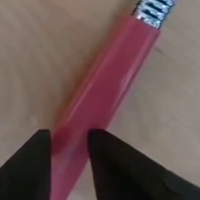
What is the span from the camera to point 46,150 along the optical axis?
8.6cm

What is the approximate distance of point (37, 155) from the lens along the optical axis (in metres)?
0.080

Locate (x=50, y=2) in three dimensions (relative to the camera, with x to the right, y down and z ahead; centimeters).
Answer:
(-1.5, -2.9, 9.2)

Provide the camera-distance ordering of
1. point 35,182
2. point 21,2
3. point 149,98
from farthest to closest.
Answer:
point 149,98, point 21,2, point 35,182

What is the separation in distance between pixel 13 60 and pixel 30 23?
0.043 ft

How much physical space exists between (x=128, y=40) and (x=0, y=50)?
0.128 feet

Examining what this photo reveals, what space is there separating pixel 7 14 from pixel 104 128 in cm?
4.8

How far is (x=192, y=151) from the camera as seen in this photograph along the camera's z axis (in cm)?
12.3

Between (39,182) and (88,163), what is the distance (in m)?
0.051

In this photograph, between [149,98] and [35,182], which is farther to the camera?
[149,98]

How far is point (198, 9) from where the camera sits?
102 millimetres

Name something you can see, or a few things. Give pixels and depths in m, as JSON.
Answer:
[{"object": "slim pink-red-handled fork", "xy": [102, 90], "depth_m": 0.101}]

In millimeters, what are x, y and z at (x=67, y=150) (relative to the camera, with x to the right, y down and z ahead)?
(-11, 16, 105)

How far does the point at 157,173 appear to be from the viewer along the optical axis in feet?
0.245

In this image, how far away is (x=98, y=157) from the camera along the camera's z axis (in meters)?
0.095

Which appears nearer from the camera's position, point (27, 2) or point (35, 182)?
point (35, 182)

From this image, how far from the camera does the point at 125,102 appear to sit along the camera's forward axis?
0.110 m

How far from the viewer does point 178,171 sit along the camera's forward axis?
0.125m
